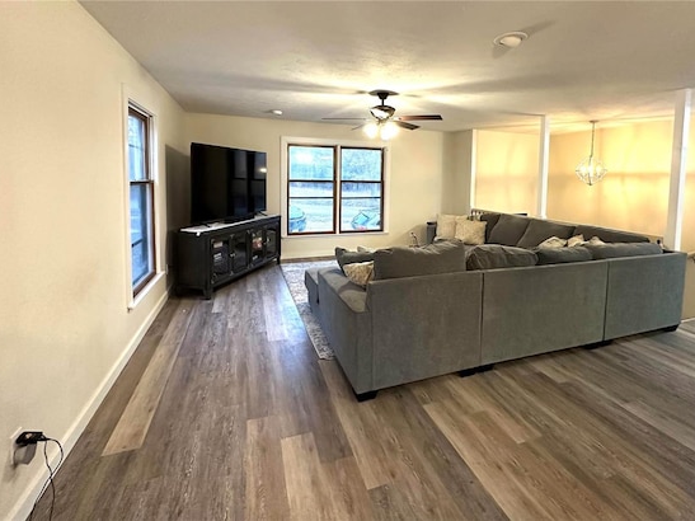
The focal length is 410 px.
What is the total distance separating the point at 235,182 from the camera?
565 centimetres

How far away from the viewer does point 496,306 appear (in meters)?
2.97

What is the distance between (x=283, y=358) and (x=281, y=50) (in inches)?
92.2

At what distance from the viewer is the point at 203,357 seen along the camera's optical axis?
327 cm

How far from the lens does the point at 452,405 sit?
2.61 meters

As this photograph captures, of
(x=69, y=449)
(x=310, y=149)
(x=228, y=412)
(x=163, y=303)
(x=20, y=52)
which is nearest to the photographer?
(x=20, y=52)

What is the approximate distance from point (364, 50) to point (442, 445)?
2709mm

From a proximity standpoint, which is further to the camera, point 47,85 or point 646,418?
point 646,418

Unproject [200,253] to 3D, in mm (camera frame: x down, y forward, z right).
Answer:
(-79, 4726, -1675)

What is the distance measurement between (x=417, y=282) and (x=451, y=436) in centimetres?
93

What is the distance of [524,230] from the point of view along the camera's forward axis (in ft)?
18.9

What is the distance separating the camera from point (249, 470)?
2.02 m

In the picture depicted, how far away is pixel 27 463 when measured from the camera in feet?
5.73

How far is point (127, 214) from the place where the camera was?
3161 millimetres

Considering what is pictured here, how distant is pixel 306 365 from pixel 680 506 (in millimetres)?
2234

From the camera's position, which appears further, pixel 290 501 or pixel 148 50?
pixel 148 50

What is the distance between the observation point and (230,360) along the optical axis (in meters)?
3.22

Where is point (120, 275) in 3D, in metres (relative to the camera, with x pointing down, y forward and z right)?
(0.11, 3.04, -1.66)

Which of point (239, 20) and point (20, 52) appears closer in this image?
point (20, 52)

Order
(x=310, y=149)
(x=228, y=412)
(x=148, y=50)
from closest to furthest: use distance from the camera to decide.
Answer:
(x=228, y=412)
(x=148, y=50)
(x=310, y=149)

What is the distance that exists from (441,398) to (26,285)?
2328mm

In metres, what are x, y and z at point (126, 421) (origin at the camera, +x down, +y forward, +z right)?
(0.93, 2.41, -1.28)

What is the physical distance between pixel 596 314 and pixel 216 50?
367cm
